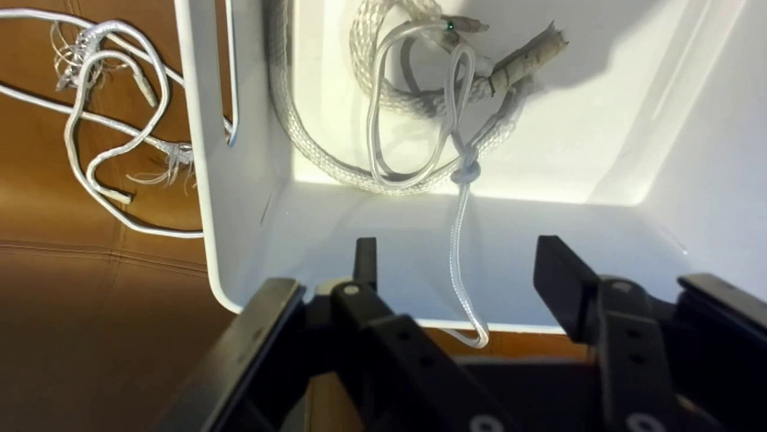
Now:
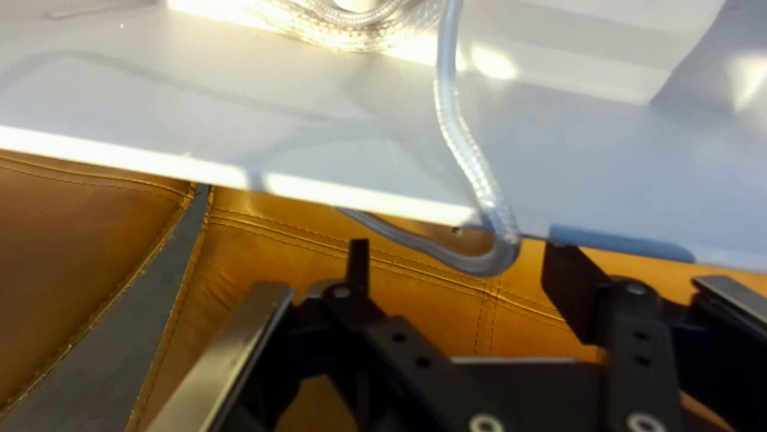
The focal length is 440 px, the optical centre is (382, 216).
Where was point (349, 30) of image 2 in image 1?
[399, 189]
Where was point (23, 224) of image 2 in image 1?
[220, 314]
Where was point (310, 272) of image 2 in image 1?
hidden
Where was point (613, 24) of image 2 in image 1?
[557, 166]
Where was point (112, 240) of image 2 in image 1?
hidden
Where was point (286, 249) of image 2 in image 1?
hidden
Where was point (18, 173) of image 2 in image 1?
[203, 279]
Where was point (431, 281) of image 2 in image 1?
hidden
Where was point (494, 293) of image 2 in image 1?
hidden
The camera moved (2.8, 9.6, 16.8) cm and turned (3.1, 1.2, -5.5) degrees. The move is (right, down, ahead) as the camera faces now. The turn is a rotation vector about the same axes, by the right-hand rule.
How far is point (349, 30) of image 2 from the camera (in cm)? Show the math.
Match in image 1: (399, 189)
Lens distortion: small
With the camera's turn undone = (399, 189) rotated by (-3.1, -1.2, 5.5) degrees = (391, 214)
Shift in y = 214 − 30 = 184 px
Pixels from centre = 214 − 216 = -2 px
Depth = (focal length × move down − pixels from centre × move ahead) ÷ shift = (440 × 9.6 − (-2) × 16.8) ÷ 184 = (4224 − (-33.6)) ÷ 184 = 4257.6 ÷ 184 = 23.1 cm
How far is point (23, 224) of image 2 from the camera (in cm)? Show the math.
Match in image 1: (220, 314)
Lens distortion: small
With the camera's turn undone = (220, 314) rotated by (-3.1, -1.2, 5.5) degrees = (197, 323)
Shift in x = 197 − 23 = 174 px
Pixels from centre = 197 − 382 = -185 px
Depth = (focal length × move right − pixels from centre × move ahead) ÷ shift = (440 × 2.8 − (-185) × 16.8) ÷ 174 = (1232 − (-3108)) ÷ 174 = 4340 ÷ 174 = 24.9 cm
